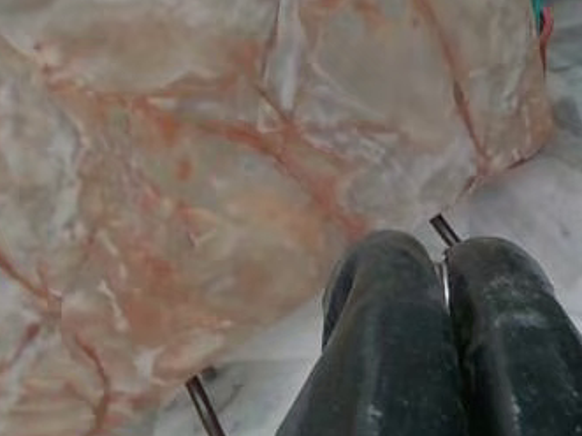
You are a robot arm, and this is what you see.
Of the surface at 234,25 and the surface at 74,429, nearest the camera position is the surface at 234,25.
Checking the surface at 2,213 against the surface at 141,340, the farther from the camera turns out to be the surface at 141,340.
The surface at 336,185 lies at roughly 35.2 inches from the camera.
